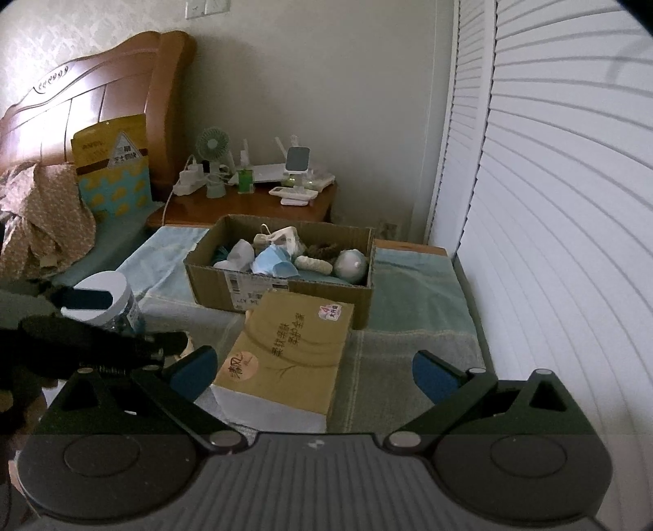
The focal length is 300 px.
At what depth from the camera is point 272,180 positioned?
2.889ft

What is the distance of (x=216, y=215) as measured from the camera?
743 mm

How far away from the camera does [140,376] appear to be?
8.0 centimetres

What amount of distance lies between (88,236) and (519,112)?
97.1 cm

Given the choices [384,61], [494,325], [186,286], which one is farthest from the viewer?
[384,61]

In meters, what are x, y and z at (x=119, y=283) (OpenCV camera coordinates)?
(-0.234, 0.003, 0.306)

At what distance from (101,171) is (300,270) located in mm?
758

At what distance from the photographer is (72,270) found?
0.579m

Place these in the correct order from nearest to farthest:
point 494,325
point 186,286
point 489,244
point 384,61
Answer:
point 494,325 < point 489,244 < point 186,286 < point 384,61

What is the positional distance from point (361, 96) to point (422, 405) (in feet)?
2.923

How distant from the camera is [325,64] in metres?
0.777

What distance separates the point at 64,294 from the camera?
180 mm

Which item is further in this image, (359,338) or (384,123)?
(384,123)

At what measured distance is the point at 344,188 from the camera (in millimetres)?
1010

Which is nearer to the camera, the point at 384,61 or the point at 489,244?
the point at 489,244

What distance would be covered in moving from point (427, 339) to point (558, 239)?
187mm

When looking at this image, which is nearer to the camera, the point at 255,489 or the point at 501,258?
the point at 255,489

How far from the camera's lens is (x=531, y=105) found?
0.240 meters

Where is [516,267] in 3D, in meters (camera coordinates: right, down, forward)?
(0.227, -0.015, 0.292)

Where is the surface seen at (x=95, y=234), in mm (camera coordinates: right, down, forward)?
(-615, -128, 671)

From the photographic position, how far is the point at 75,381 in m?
0.063

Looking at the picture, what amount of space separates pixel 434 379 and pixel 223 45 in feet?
3.683

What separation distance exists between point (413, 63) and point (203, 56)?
2.298 feet
